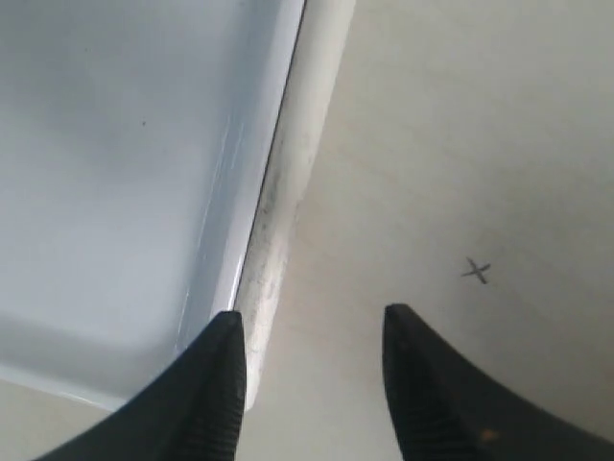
The 3D distance between the surface at <244, 306> and the surface at <489, 379> comes to 0.11 metres.
The surface at <25, 127> is at a depth of 0.17 metres.
The real-world distance between the surface at <60, 329> and the surface at <25, 127> is approximately 0.08 metres.
